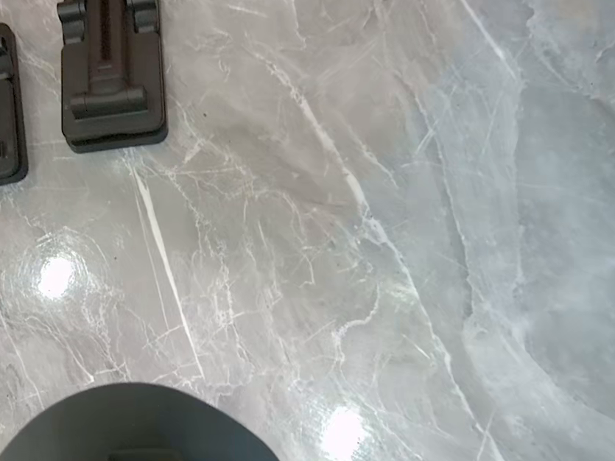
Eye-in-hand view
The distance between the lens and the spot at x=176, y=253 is 31.3 cm.
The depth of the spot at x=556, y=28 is 38.6 cm.
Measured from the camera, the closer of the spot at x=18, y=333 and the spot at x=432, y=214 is the spot at x=18, y=333.
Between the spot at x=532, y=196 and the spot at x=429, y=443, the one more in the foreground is the spot at x=429, y=443.
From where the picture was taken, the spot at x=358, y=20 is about 37.2 cm away.
